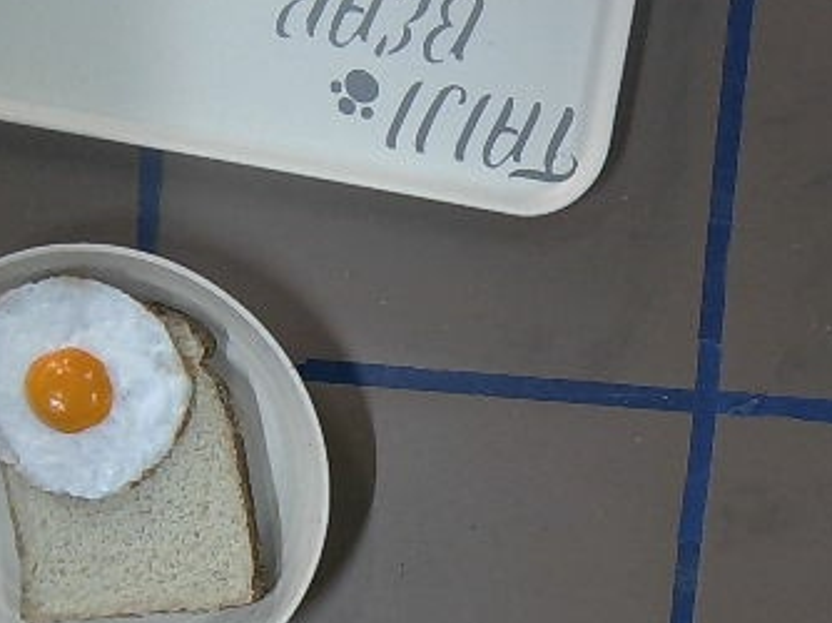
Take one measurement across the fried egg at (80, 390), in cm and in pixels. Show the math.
True size ≈ 9.3 cm
Edges: (27, 284), (128, 485)
Size in the image = √((128 − 27)² + (485 − 284)²) = 225 px
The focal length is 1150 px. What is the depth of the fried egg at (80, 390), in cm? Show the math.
Distance = focal length × true size / size in the image = 1150 × 9.3 / 225 = 47.5 cm
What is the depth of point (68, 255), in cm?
47.4
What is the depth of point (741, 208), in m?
0.486
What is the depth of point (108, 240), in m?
0.496
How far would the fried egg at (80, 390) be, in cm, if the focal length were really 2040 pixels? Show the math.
Distance = focal length × true size / size in the image = 2040 × 9.3 / 225 = 84.3 cm
